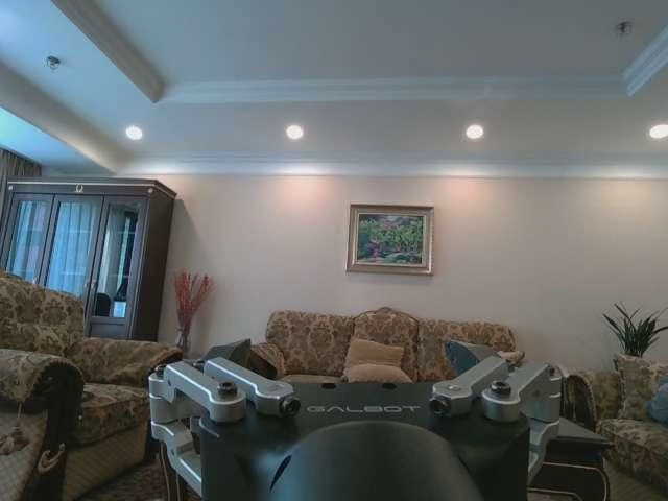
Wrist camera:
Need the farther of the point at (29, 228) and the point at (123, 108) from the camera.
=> The point at (29, 228)
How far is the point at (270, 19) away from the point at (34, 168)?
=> About 3.40 metres
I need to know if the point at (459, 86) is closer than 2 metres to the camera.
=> No
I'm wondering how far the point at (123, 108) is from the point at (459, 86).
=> About 2.70 metres
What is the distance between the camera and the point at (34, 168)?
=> About 4.32 metres
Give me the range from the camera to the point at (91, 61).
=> About 2.77 metres
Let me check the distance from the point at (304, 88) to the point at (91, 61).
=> About 1.48 metres
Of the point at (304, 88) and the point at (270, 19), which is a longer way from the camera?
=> The point at (304, 88)
